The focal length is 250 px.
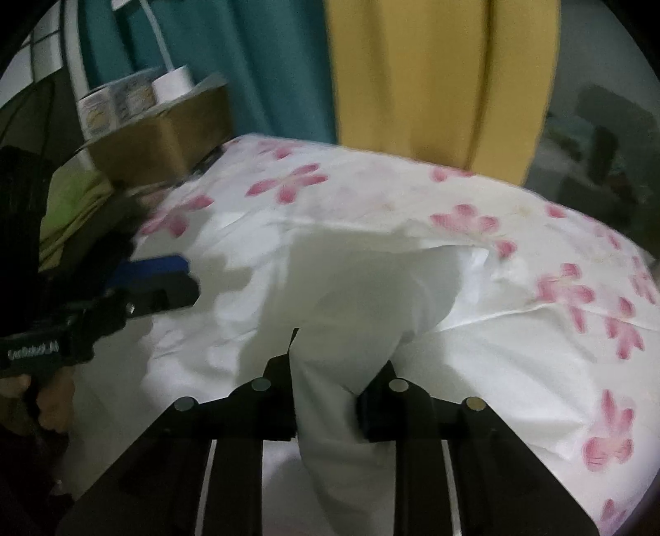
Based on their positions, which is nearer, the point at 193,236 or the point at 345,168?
the point at 193,236

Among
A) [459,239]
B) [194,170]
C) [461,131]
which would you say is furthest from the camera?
[194,170]

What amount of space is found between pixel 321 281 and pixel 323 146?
0.891 feet

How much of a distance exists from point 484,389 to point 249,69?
1.655 feet

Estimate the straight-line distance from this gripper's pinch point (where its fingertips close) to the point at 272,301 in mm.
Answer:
87

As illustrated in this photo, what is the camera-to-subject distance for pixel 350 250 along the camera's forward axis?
240mm

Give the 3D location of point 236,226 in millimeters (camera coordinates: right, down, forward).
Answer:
(-103, -54, 272)

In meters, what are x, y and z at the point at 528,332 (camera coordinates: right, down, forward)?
(0.176, 0.051, 0.169)

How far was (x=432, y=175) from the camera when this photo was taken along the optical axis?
323mm

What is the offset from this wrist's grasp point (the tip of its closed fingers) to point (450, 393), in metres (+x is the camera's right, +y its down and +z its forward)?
(0.084, 0.046, 0.019)

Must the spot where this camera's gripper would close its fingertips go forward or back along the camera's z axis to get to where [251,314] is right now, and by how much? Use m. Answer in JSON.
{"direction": "forward", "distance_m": 0.054}

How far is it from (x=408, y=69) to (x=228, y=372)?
0.375 m

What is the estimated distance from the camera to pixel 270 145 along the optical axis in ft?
1.312

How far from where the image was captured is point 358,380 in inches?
3.17

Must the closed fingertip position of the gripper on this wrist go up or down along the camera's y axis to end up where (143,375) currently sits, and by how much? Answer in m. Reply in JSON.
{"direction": "down", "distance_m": 0.037}

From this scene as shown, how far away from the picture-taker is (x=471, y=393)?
0.146 metres

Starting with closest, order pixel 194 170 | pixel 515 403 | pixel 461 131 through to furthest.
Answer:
pixel 515 403 < pixel 461 131 < pixel 194 170

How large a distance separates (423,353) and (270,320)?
0.116m

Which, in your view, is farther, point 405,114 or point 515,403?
point 405,114

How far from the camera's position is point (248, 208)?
0.295 meters

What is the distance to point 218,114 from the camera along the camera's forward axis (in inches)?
15.27

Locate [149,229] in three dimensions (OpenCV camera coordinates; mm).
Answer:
(-253, -63, 292)

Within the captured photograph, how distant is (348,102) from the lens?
31.0 centimetres

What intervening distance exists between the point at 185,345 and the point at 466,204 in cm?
33.5

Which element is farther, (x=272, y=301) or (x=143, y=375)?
(x=272, y=301)

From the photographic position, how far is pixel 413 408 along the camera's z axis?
66mm

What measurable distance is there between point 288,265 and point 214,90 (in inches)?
15.21
